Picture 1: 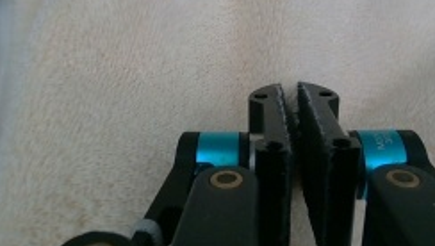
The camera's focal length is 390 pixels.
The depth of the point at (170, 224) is 7.4 centimetres.
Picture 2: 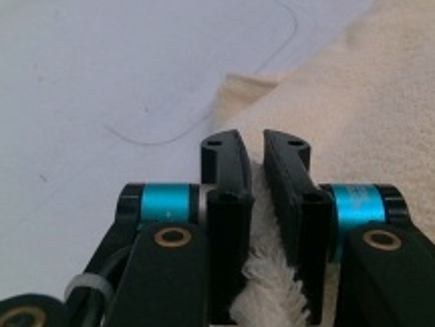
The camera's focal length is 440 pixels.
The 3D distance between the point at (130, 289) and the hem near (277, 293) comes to 3.3 centimetres.
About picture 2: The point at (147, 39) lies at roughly 27.5 centimetres from the camera.
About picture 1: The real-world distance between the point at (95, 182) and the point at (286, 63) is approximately 8.2 centimetres.
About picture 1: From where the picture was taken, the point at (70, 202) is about 12.2 centimetres away.
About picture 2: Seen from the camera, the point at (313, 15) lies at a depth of 28.5 centimetres.
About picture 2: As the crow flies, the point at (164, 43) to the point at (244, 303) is 21.7 centimetres.
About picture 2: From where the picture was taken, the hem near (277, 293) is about 8.3 centimetres away.
